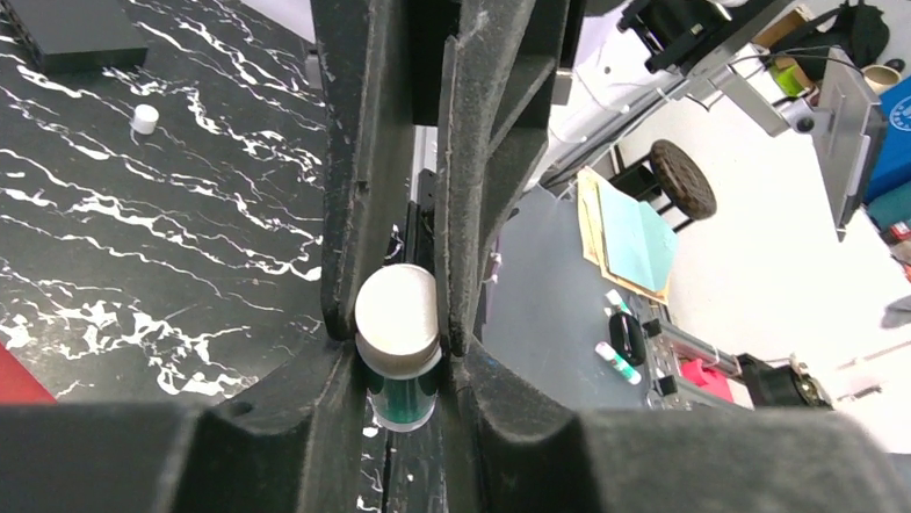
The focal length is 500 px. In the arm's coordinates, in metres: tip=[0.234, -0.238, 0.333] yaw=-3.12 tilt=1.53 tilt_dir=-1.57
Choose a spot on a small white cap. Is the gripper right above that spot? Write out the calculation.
Small white cap: pixel (399, 352)
Going straight down, the gripper lands at: (401, 312)
Gap right in the image ≈ -0.024 m
Gap up in the image ≈ -0.033 m
Image right, in the arm's axes = (cos(yaw), sin(yaw)) = (cos(-3.12), sin(-3.12)) = (-1.000, -0.022)
Image up, in the arm's axes = (-sin(yaw), cos(yaw)) = (0.022, -1.000)
Move = gap right · image right + gap up · image up = -0.024 · (-1.000, -0.022) + (-0.033) · (0.022, -1.000) = (0.023, 0.034) m
Goal = tip + move = (0.234, -0.238) + (0.023, 0.034) = (0.257, -0.204) m
Length of the move = √(0.023² + 0.034²) = 0.041 m
Lined up (within 0.02 m)? 0.041 ≥ 0.02, so no
